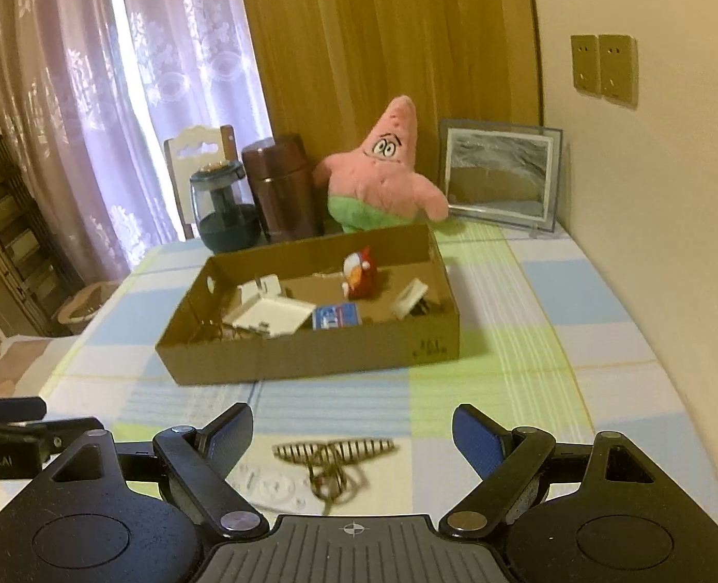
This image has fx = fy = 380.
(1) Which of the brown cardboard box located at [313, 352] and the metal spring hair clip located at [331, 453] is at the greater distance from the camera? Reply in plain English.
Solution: The brown cardboard box is more distant.
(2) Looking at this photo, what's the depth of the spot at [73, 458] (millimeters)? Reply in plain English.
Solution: Around 62 mm.
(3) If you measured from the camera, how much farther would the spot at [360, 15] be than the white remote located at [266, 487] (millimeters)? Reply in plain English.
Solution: About 249 mm.
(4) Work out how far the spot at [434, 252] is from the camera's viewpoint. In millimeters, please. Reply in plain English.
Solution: It's roughly 505 mm from the lens.
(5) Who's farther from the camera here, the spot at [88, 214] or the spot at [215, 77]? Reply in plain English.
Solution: Looks like the spot at [88, 214].
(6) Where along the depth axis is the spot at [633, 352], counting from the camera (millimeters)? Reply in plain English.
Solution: Somewhere near 353 mm.
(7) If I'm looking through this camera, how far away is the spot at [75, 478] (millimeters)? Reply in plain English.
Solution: Around 60 mm.
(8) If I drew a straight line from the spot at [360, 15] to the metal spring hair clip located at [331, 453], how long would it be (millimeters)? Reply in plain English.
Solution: Estimated: 651 mm.
